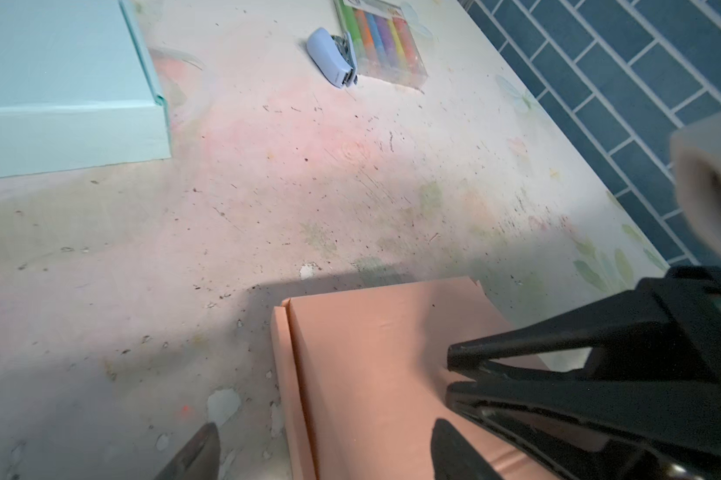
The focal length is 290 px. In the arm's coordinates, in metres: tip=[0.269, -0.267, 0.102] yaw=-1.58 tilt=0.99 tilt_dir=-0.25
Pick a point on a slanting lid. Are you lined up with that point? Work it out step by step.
Slanting lid: pixel (13, 45)
Where the gripper would land, going straight down: (263, 433)
Error right in the image: about -0.172 m
Error up in the image: about 0.189 m
Image right, in the arm's axes = (cos(yaw), sin(yaw)) = (cos(-1.58), sin(-1.58)) = (-0.009, -1.000)
Image up, in the arm's axes = (-sin(yaw), cos(yaw)) = (1.000, -0.009)
Move = error right * image right + error up * image up = -0.172 * (-0.009, -1.000) + 0.189 * (1.000, -0.009) = (0.191, 0.170) m
Goal = tip + move = (0.269, -0.267) + (0.191, 0.170) = (0.460, -0.097) m
Length of the move = sqrt(0.191^2 + 0.170^2) = 0.256 m
Lined up (within 0.02 m)? 0.256 >= 0.02, so no
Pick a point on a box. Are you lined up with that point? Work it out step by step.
Box: pixel (39, 94)
Where the gripper would land, going straight down: (263, 433)
Error right in the image: about -0.149 m
Error up in the image: about 0.160 m
Image right, in the arm's axes = (cos(yaw), sin(yaw)) = (cos(-1.58), sin(-1.58)) = (-0.009, -1.000)
Image up, in the arm's axes = (-sin(yaw), cos(yaw)) = (1.000, -0.009)
Move = error right * image right + error up * image up = -0.149 * (-0.009, -1.000) + 0.160 * (1.000, -0.009) = (0.161, 0.148) m
Goal = tip + move = (0.269, -0.267) + (0.161, 0.148) = (0.430, -0.119) m
Length of the move = sqrt(0.161^2 + 0.148^2) = 0.219 m
Lined up (within 0.02 m)? 0.219 >= 0.02, so no
